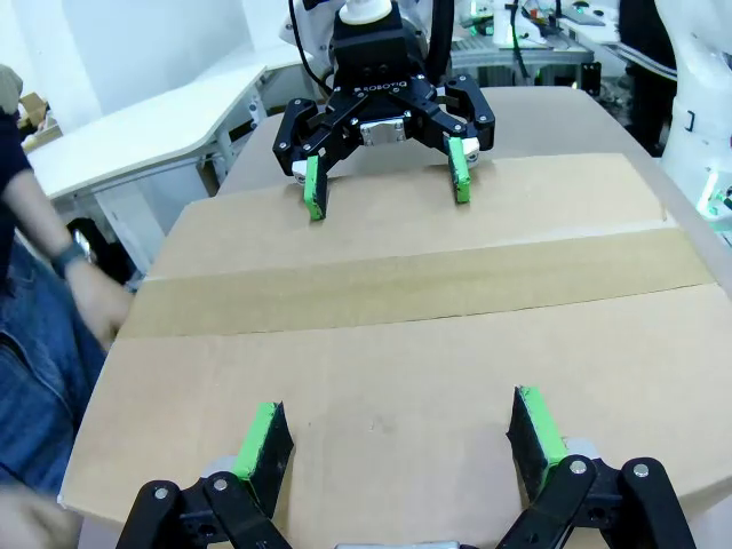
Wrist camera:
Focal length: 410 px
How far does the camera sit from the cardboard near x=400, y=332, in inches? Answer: 7.4 in.
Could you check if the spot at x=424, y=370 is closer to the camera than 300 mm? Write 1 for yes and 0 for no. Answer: 1
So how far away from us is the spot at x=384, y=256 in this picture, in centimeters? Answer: 22.5 cm.
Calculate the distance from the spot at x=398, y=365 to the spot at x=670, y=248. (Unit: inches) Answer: 7.0 in.
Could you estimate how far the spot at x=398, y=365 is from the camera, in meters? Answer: 0.174 m.
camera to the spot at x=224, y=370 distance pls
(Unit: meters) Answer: 0.186 m.
